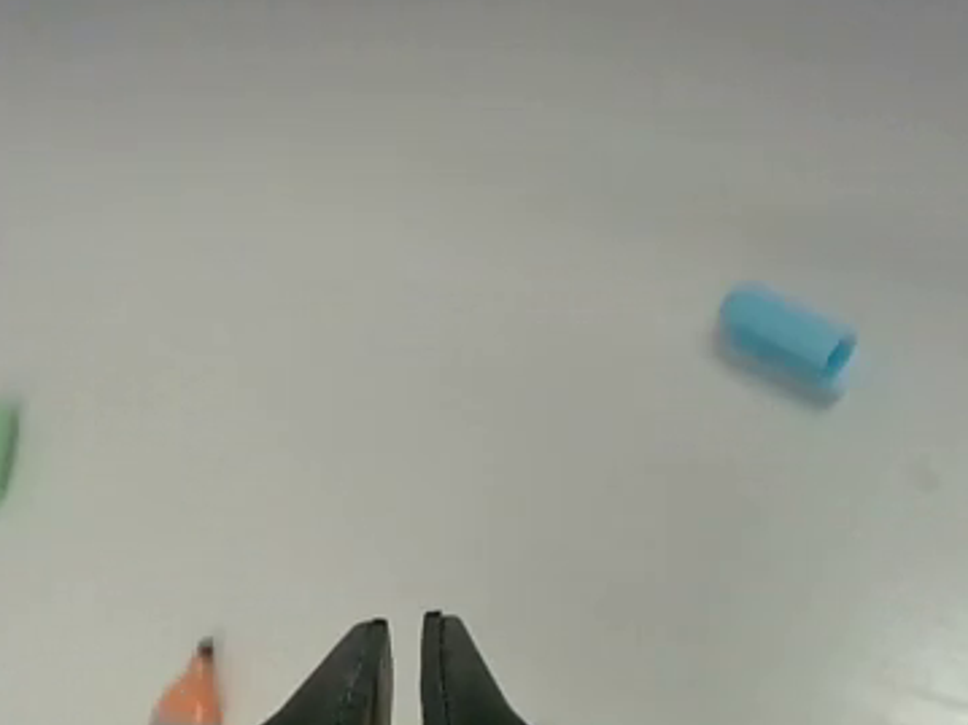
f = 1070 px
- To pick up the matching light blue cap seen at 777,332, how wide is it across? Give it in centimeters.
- 2.3 cm
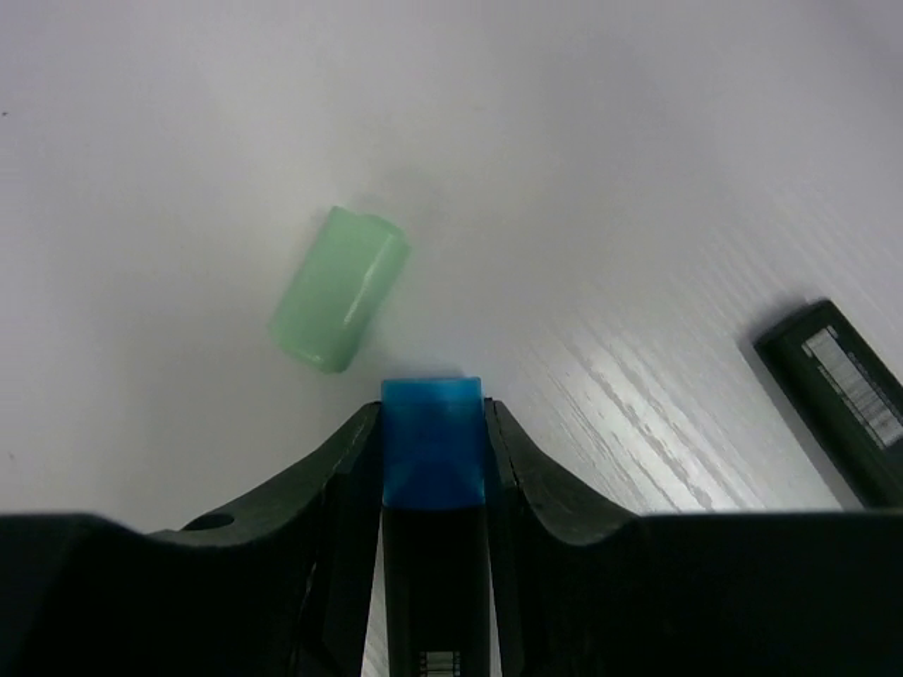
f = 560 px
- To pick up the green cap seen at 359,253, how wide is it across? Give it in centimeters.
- 2.1 cm
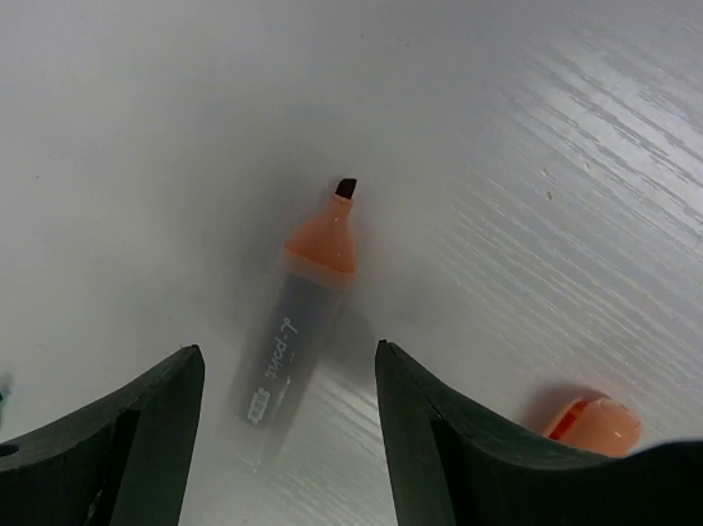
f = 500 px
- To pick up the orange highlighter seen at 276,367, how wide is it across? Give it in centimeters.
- 1.9 cm
